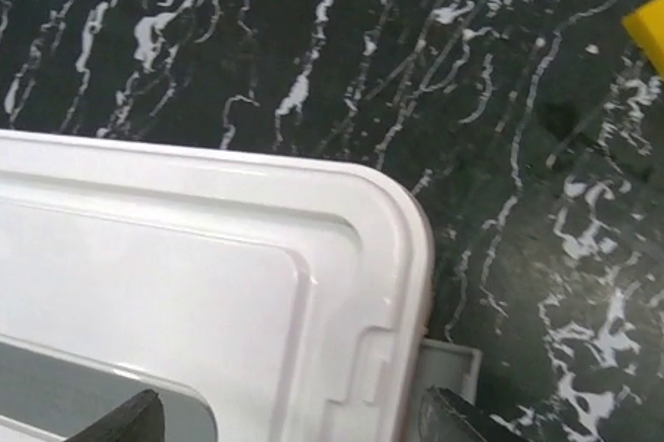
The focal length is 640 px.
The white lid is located 9.9cm from the end effector's fingertips.
